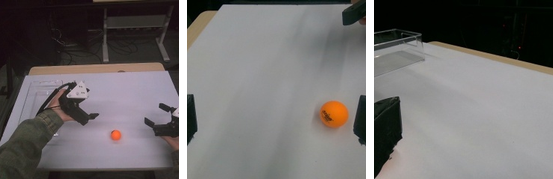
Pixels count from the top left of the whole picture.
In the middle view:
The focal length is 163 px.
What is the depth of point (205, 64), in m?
0.399
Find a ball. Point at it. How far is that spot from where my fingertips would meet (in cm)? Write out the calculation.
Where the fingertips would meet: at (274, 100), depth ≈ 11.4 cm
Ball: at (333, 114), depth ≈ 23.0 cm
Ahead = object depth - fingertip depth = 23.0 - 11.4 = 11.6 cm
Right of the fingertips ≈ 9.4 cm
Down from the fingertips ≈ 2.8 cm
Total distance = √(ahead² + right² + down²) = √(11.6² + 9.4² + 2.8²) = 15.2 cm
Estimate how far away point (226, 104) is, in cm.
32.2
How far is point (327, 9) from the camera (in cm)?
41.6
